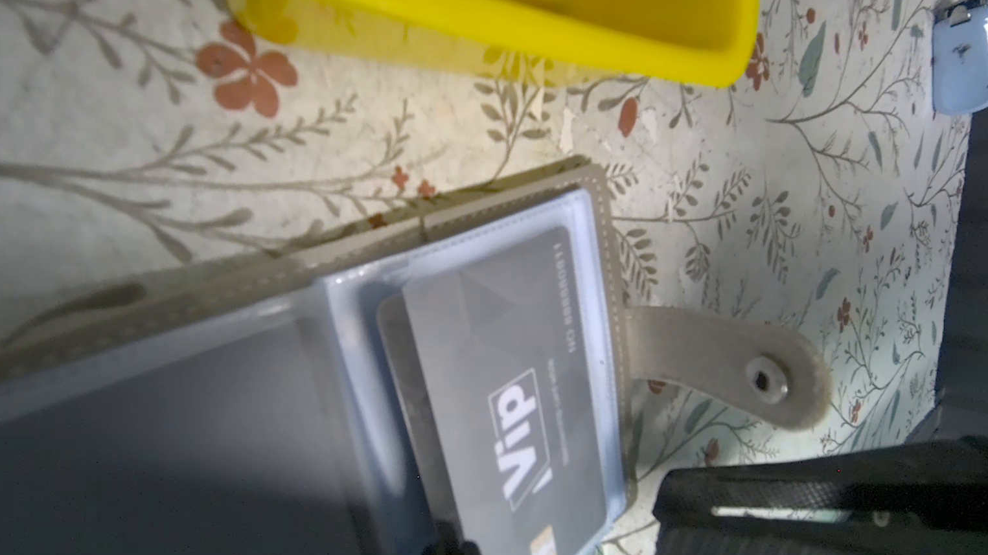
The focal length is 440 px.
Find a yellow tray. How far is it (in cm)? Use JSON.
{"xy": [500, 12], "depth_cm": 5.1}
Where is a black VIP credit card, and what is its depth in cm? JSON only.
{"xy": [506, 403], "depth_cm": 10.0}
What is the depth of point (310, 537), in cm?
7.7
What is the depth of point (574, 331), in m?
0.111
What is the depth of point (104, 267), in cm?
6.6
